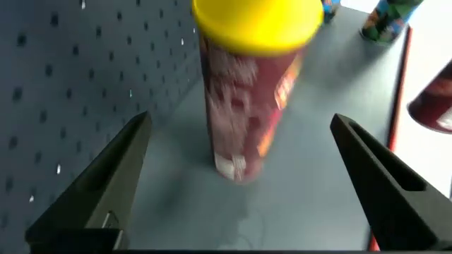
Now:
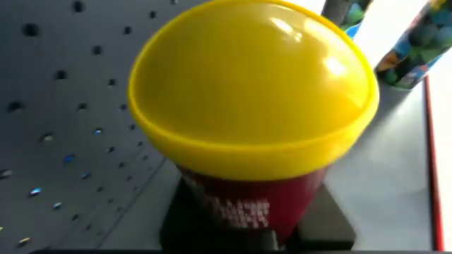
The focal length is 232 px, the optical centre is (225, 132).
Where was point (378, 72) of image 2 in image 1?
[363, 30]
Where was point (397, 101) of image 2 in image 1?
[376, 55]
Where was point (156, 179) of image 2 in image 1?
[176, 112]
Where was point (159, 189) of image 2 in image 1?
[179, 118]
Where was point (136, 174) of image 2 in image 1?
[162, 104]
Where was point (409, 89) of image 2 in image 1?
[388, 43]
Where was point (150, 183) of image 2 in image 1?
[172, 114]
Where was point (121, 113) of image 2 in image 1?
[152, 52]
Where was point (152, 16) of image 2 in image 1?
out of view
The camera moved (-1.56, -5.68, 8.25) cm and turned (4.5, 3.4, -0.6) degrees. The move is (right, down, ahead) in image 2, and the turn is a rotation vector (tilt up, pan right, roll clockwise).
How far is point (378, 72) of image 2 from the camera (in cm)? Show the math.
In image 1: (363, 30)
Lens distortion: small
With the camera's turn undone = (363, 30) rotated by (-4.5, -3.4, 0.6) degrees = (342, 55)
Shift in x = 342 - 378 = -36 px
Pixels from centre = 342 - 225 = 117 px
Depth = (focal length × move right - pixels from centre × move ahead) / shift = (232 × (-1.56) - 117 × 8.25) / (-36) = (-361.92 - 965.25) / (-36) = -1327.17 / (-36) = 36.9 cm
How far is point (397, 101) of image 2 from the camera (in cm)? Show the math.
In image 1: (376, 55)
Lens distortion: small
With the camera's turn undone = (376, 55) rotated by (-4.5, -3.4, 0.6) degrees = (355, 78)
Shift in x = 355 - 397 = -42 px
Pixels from centre = 355 - 225 = 130 px
Depth = (focal length × move right - pixels from centre × move ahead) / shift = (232 × (-1.56) - 130 × 8.25) / (-42) = (-361.92 - 1072.5) / (-42) = -1434.42 / (-42) = 34.2 cm
